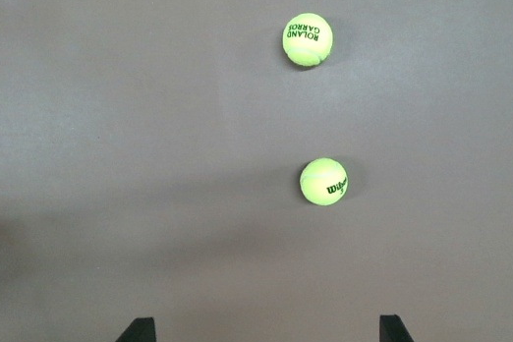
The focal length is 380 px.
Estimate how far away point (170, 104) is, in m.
0.568
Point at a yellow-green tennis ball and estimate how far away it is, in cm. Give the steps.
Location: (307, 37)
Edges: (308, 13), (308, 66)
Size in the image = 66 − 13 = 53 px
Real size ≈ 6.7 cm
Distance = focal length × real size / size in the image = 380 × 6.7 / 53 = 48.0 cm
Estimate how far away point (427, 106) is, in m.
0.560
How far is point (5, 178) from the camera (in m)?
0.592
